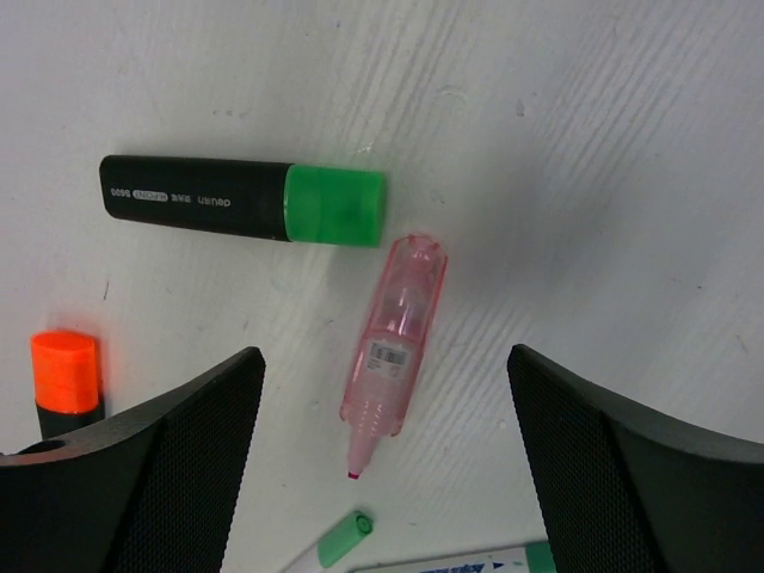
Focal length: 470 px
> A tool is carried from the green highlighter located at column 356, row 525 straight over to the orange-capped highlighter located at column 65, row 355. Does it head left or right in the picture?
Left.
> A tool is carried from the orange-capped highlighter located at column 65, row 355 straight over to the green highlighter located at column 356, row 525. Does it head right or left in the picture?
Right.
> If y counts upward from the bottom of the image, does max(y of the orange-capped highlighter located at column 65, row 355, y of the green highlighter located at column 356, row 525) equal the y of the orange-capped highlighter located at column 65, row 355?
Yes.
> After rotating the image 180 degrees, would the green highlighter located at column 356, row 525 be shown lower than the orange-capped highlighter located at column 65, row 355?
No.
